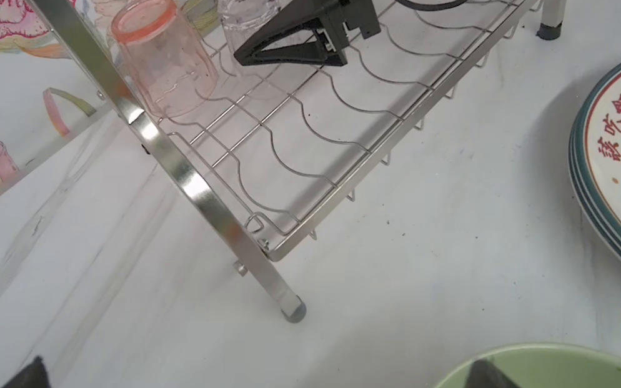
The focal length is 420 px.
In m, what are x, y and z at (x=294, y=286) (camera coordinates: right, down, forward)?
(-0.014, 0.061, 0.313)

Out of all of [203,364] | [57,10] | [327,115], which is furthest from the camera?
[327,115]

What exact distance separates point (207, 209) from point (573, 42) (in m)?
0.34

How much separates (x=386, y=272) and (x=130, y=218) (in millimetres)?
232

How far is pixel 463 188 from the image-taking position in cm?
32.4

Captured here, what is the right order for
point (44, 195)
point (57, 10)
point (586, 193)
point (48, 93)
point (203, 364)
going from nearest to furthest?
point (57, 10)
point (586, 193)
point (203, 364)
point (44, 195)
point (48, 93)

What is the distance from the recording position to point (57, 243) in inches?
15.15

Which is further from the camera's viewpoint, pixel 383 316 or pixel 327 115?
pixel 327 115

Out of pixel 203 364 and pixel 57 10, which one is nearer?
pixel 57 10

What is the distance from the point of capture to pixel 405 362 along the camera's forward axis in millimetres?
274

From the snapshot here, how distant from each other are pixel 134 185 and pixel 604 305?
1.212 ft

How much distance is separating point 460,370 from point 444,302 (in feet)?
0.38

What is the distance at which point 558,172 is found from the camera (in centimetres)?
31.5

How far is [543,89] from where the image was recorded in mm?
353

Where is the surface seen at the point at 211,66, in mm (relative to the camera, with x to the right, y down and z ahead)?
(-88, -105, 354)

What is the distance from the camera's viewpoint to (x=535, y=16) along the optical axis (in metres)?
0.40

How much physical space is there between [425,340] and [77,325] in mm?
266

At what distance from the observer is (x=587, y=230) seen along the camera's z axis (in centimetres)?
29.1

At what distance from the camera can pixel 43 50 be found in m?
0.44

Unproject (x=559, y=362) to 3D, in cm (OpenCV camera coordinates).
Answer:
(9.1, 5.7, 17.8)

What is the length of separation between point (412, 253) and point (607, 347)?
0.11 meters

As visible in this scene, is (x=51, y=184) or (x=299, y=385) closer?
(x=299, y=385)

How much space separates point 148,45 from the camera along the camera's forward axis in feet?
1.01
